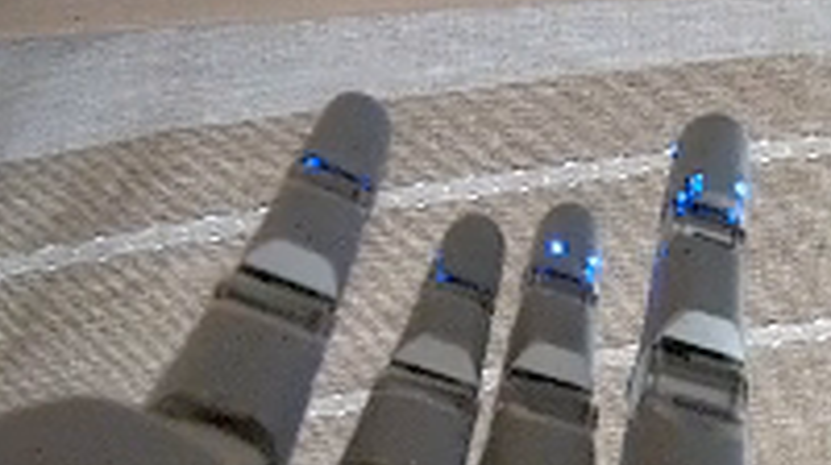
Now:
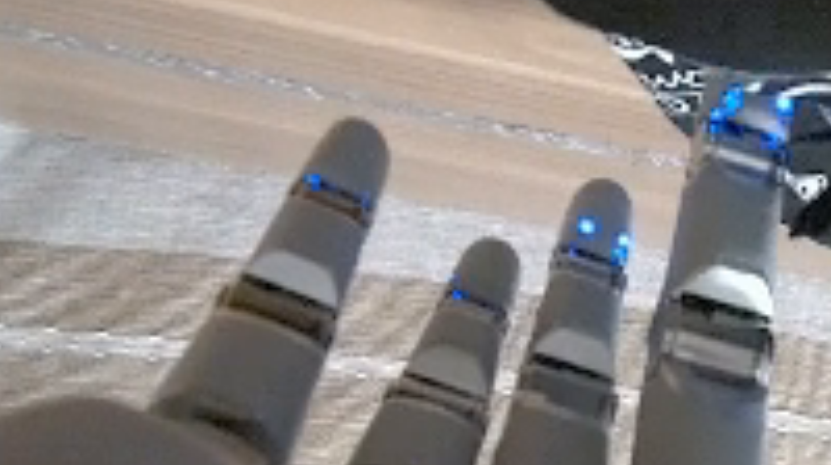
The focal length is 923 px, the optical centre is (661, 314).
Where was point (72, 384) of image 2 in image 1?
[85, 306]
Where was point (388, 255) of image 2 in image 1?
[363, 80]
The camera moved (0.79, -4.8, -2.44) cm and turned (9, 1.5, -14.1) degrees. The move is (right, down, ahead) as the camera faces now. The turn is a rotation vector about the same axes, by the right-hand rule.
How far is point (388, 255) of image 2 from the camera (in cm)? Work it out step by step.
Match in image 1: (363, 80)
Lens distortion: small, but non-square pixels can throw off triangulation
Depth ≈ 57.8 cm
